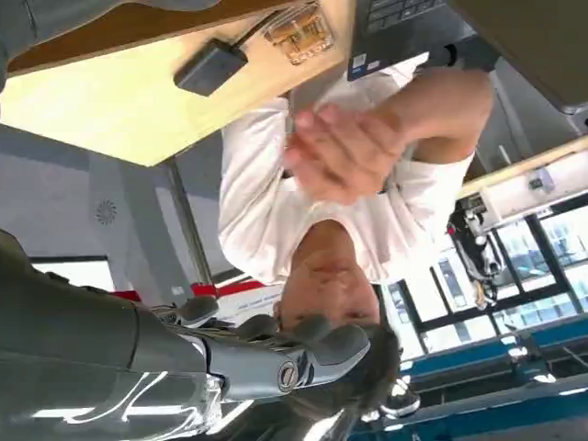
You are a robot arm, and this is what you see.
Pixel <9, 224> is at a depth of 2.30 m.
Pixel <511, 208> is at a depth of 2.65 m.
Out of pixel <141, 253> and pixel <258, 130>, closest to the camera is pixel <258, 130>.
From the look of it, pixel <102, 175> is 1.38 m from the camera.
